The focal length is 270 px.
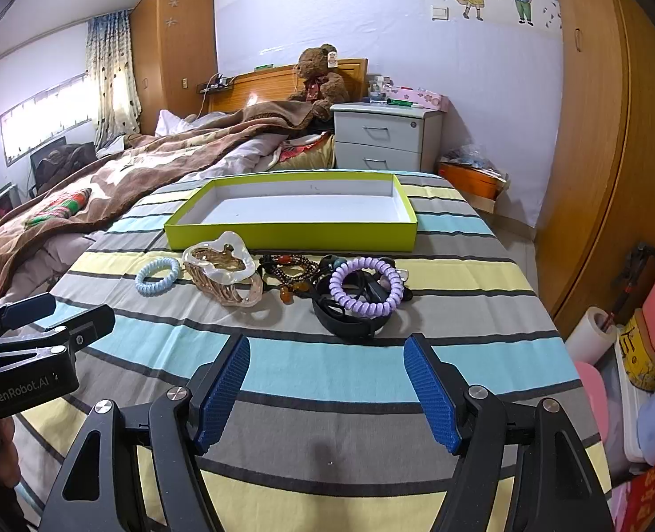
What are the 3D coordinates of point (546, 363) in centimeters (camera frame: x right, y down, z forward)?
(16.9, 7.5, 15.0)

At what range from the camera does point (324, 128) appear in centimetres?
116.9

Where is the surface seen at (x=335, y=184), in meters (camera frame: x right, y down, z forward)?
(0.012, -0.117, 0.383)

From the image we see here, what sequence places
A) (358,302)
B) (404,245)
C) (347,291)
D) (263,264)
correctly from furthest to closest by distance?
(404,245), (263,264), (347,291), (358,302)

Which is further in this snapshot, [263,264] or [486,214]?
[486,214]

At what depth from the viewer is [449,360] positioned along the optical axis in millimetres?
168

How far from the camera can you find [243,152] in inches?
32.39

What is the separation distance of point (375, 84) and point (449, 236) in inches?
49.76

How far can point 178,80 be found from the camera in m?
1.599

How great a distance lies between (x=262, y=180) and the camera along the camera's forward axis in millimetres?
387

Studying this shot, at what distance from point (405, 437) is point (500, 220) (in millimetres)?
1497

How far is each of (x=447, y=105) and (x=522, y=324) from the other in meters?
1.338

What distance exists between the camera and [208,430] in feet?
0.212

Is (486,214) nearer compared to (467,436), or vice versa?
(467,436)

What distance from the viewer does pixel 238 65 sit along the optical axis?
169.9cm

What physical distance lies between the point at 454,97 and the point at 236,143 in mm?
1091

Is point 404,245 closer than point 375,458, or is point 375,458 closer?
point 375,458

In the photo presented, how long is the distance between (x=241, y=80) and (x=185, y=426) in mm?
2245

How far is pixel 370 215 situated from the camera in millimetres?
333

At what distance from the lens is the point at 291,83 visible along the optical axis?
1483 mm

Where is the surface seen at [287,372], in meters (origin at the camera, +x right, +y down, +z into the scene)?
(-0.026, 0.070, 0.168)

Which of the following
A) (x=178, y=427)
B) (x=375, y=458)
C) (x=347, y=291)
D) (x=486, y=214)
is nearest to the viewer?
(x=178, y=427)

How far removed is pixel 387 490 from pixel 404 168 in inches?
42.65
